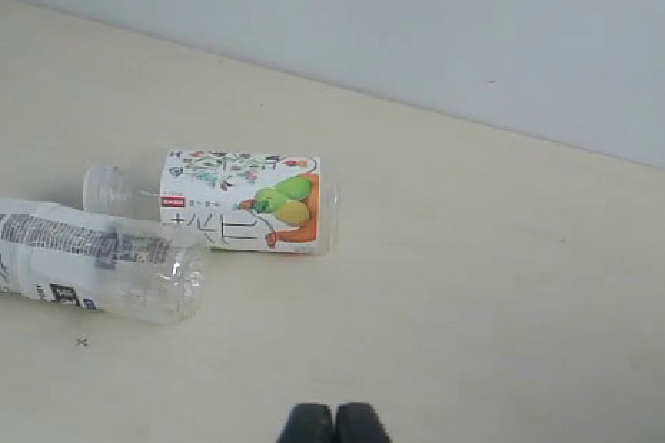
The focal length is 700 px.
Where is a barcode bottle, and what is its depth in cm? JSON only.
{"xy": [50, 252], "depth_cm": 43.3}
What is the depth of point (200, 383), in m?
0.438
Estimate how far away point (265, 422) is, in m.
0.422
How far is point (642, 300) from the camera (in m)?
0.521
